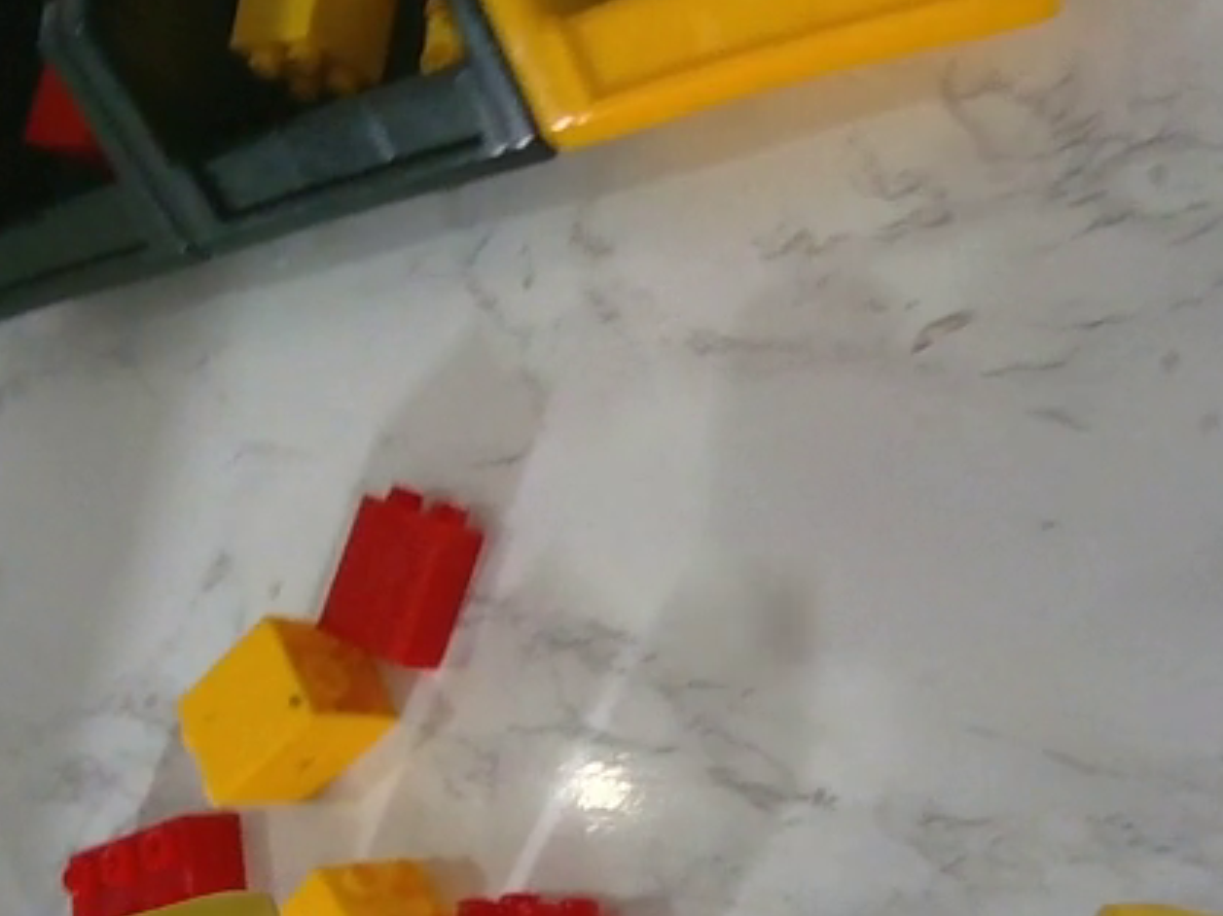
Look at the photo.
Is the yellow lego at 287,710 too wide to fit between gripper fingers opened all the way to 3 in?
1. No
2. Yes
1.
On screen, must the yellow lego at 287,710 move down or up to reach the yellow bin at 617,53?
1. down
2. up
2.
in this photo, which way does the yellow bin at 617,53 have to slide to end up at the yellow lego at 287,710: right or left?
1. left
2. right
1.
